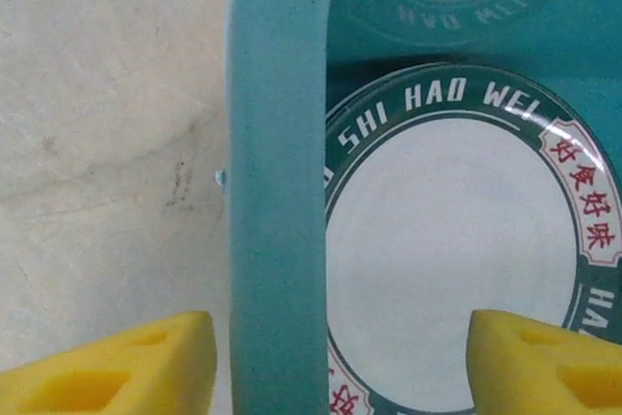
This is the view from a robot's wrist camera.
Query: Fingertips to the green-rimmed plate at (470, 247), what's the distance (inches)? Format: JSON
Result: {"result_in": 6.6}
